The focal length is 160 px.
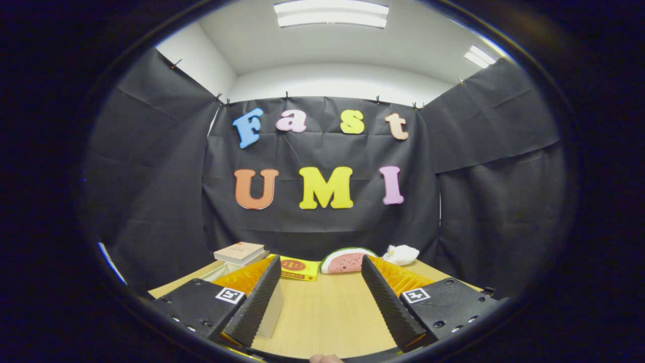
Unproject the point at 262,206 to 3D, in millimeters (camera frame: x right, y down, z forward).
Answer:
(-439, 177, 1038)

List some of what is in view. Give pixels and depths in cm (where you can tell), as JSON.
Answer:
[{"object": "wooden table", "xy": [327, 313]}, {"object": "watermelon-slice plush", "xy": [345, 261], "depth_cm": 69.3}, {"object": "small white plush", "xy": [401, 254], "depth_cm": 69.4}, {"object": "flat yellow packet", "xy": [298, 268], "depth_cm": 65.3}]

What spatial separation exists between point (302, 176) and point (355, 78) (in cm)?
144.6

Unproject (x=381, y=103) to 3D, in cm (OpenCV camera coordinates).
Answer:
(51.4, -87.4, 129.4)

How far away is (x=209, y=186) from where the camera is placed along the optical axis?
99.7 centimetres

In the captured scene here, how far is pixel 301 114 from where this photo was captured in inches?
48.07

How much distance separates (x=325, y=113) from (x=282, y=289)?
137.5cm

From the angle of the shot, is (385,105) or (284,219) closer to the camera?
(284,219)

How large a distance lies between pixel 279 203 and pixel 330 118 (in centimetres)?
85.6

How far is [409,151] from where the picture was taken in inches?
45.01

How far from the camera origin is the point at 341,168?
3.711 ft

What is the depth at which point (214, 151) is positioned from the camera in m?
1.068

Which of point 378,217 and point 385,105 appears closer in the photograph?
point 378,217

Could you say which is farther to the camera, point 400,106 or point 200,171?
point 400,106

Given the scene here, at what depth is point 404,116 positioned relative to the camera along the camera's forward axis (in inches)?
48.94

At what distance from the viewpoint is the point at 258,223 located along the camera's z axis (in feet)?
3.304

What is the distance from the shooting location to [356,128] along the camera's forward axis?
47.61 inches

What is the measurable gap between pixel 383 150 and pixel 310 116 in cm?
66.9
